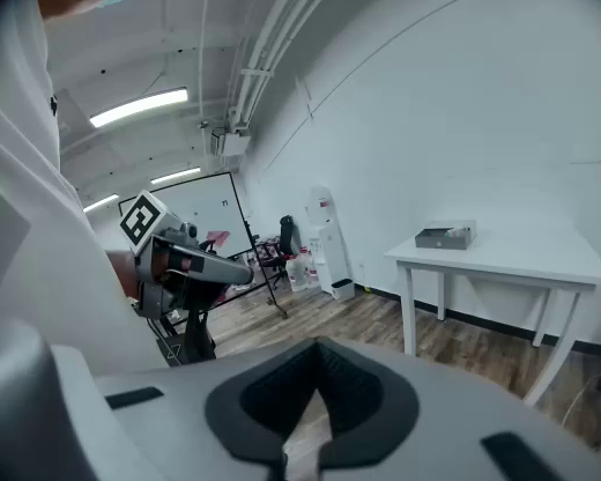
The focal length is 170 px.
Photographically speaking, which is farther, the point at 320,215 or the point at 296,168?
the point at 296,168

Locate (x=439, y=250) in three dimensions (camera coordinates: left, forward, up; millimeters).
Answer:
(-574, 593, -33)

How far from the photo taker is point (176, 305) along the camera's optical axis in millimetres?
204

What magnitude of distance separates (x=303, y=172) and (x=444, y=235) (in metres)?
1.850

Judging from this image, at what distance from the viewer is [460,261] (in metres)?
0.446

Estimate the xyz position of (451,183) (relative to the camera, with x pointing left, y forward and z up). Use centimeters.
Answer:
(-89.0, 81.0, 36.3)

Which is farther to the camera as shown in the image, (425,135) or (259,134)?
(259,134)

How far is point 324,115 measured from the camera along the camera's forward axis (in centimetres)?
151.9

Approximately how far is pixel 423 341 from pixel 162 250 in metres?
1.443

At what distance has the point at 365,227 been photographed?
1564 mm

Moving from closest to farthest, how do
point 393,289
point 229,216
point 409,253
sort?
point 409,253 → point 393,289 → point 229,216

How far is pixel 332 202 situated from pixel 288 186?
1014 mm

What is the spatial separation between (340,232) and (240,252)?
3.577 ft

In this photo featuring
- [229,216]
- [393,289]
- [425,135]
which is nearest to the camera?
[425,135]

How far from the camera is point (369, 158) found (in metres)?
1.287

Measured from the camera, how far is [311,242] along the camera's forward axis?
204.0 cm

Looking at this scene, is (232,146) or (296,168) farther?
(232,146)

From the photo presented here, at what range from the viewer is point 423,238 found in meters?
0.659

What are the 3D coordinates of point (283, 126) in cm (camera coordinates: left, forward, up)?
(25.0, 218.5, 155.2)

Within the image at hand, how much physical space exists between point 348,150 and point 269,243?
7.245ft

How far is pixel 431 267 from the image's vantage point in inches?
22.34

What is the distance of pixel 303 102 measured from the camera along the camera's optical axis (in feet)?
5.558

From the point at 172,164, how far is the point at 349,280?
14.368 ft
